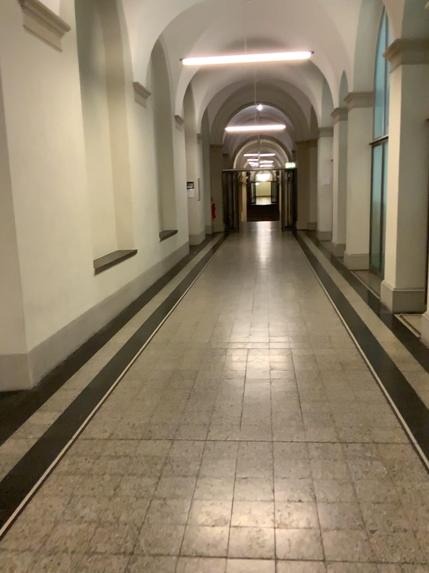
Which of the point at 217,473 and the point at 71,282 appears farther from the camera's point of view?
the point at 71,282

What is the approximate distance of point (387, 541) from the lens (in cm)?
223

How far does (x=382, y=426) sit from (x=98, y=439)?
1777mm

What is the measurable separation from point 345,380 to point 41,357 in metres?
2.51

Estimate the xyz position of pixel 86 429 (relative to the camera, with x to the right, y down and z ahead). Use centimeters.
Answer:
(-83, 92, 337)

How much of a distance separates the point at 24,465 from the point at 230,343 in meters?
2.45

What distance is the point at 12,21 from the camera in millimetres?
3882

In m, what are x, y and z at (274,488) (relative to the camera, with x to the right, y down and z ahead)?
(0.30, 1.02, 2.64)

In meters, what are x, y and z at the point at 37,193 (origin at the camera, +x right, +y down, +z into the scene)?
(-1.49, -0.78, 4.32)

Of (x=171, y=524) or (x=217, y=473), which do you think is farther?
(x=217, y=473)

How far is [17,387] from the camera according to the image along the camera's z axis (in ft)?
13.6

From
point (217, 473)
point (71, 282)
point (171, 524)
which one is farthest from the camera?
point (71, 282)

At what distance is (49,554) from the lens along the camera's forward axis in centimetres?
222

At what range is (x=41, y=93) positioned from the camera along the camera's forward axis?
4.39m

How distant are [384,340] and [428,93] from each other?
2315 mm

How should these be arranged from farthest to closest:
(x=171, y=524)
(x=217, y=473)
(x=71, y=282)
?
(x=71, y=282)
(x=217, y=473)
(x=171, y=524)

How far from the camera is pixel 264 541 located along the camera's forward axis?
7.40 ft

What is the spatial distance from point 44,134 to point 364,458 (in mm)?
3574

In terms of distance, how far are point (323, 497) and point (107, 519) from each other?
1.04 meters

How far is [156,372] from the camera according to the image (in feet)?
14.2

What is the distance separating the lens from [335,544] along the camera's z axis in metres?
2.23

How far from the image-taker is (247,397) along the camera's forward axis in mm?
3798
